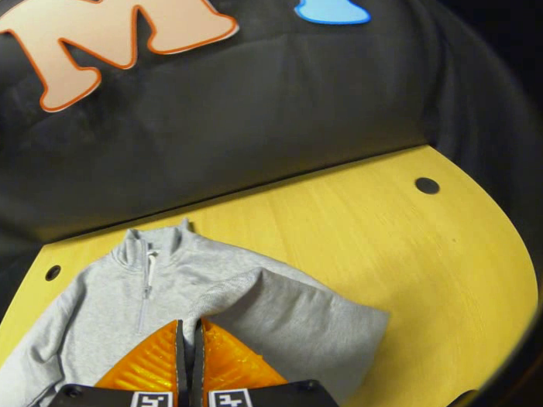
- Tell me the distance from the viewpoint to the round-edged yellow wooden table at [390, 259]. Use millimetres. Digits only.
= 340
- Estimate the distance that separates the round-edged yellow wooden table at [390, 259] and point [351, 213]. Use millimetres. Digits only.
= 123
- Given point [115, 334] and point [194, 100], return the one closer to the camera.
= point [115, 334]
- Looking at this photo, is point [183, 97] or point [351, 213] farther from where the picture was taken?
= point [351, 213]
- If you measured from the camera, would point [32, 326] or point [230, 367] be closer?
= point [230, 367]
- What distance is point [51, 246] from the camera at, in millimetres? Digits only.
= 484
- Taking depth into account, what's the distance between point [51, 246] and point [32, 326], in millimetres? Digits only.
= 313
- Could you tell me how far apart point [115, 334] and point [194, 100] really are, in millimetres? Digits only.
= 453
